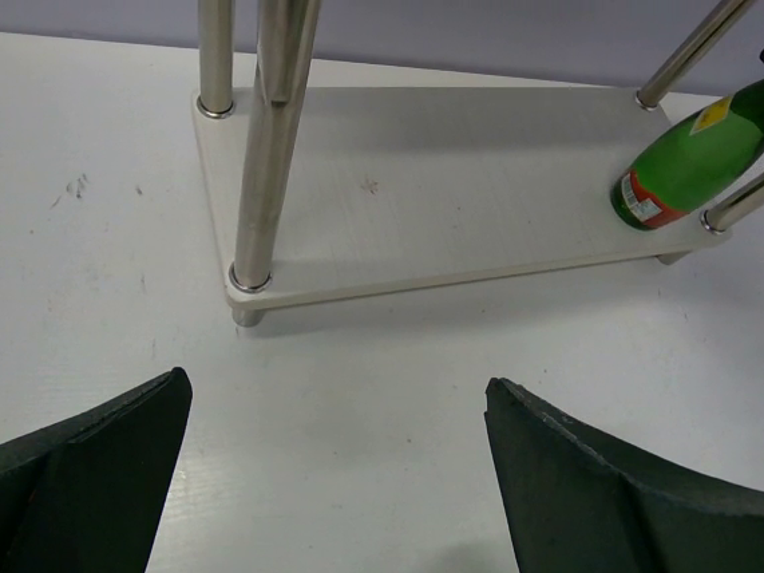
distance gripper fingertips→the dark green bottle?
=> 40.9 centimetres from the fingertips.
